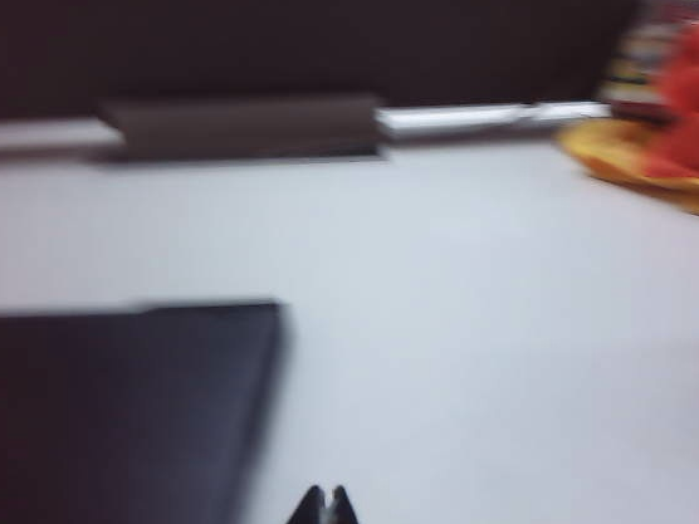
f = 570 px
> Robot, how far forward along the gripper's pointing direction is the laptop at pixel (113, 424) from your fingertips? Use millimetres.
147 mm
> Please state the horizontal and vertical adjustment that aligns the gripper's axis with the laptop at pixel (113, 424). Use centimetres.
13 cm left and 15 cm down
